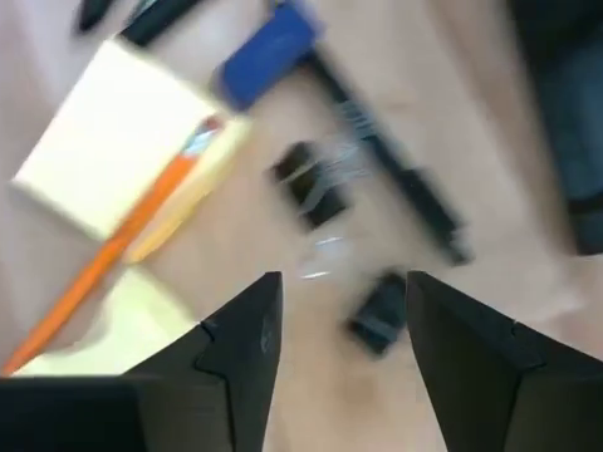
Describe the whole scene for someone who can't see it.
A gripper with two dark fingers is over a light tan surface scattered with stationery. There are pale yellow sticky notes, an orange pencil-like stick, small black clips and a dark pen-like item with a blue end. Much of the view is blurry, and another dark object sits at the right edge.
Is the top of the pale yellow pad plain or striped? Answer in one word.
Plain
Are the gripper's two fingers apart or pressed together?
Apart
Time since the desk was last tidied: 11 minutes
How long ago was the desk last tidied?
The desk was last tidied 11 minutes ago.
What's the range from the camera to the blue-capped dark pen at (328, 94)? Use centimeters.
17.5
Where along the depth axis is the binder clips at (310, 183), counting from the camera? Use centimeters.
16.8
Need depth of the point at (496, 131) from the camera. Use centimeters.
16.9
